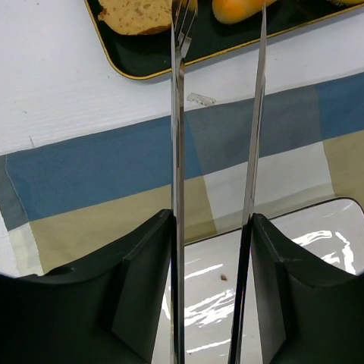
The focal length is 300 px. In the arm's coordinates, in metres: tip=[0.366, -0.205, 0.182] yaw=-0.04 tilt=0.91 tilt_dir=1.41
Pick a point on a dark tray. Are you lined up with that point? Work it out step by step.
Dark tray: at (131, 70)
Where the gripper would land, going straight down: (193, 203)
Offset right in the image ≈ -0.064 m
Offset up in the image ≈ 0.135 m
Image right, in the arm's axes = (cos(yaw), sin(yaw)) = (cos(-0.04), sin(-0.04)) = (0.999, -0.040)
Image up, in the arm's axes = (-sin(yaw), cos(yaw)) = (0.040, 0.999)
Move = offset right × image right + offset up × image up = -0.064 × (0.999, -0.040) + 0.135 × (0.040, 0.999) = (-0.059, 0.137) m
Goal = tip + move = (0.366, -0.205) + (-0.059, 0.137) = (0.307, -0.068) m
Length of the move = √((-0.059)² + 0.137²) = 0.149 m
Lined up (within 0.02 m)? 0.149 ≥ 0.02, so no
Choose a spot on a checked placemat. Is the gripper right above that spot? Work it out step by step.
Checked placemat: at (93, 174)
Where the gripper would land, going straight down: (193, 203)
Offset right in the image ≈ -0.097 m
Offset up in the image ≈ 0.028 m
Image right, in the arm's axes = (cos(yaw), sin(yaw)) = (cos(-0.04), sin(-0.04)) = (0.999, -0.040)
Image up, in the arm's axes = (-sin(yaw), cos(yaw)) = (0.040, 0.999)
Move = offset right × image right + offset up × image up = -0.097 × (0.999, -0.040) + 0.028 × (0.040, 0.999) = (-0.096, 0.032) m
Goal = tip + move = (0.366, -0.205) + (-0.096, 0.032) = (0.270, -0.173) m
Length of the move = √((-0.096)² + 0.032²) = 0.101 m
Lined up (within 0.02 m)? 0.101 ≥ 0.02, so no
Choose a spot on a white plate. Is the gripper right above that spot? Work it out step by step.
White plate: at (313, 227)
Where the gripper would land, going straight down: (193, 203)
Offset right in the image ≈ 0.124 m
Offset up in the image ≈ -0.024 m
Image right, in the arm's axes = (cos(yaw), sin(yaw)) = (cos(-0.04), sin(-0.04)) = (0.999, -0.040)
Image up, in the arm's axes = (-sin(yaw), cos(yaw)) = (0.040, 0.999)
Move = offset right × image right + offset up × image up = 0.124 × (0.999, -0.040) + (-0.024) × (0.040, 0.999) = (0.123, -0.029) m
Goal = tip + move = (0.366, -0.205) + (0.123, -0.029) = (0.489, -0.234) m
Length of the move = √(0.123² + (-0.029)²) = 0.126 m
Lined up (within 0.02 m)? 0.126 ≥ 0.02, so no
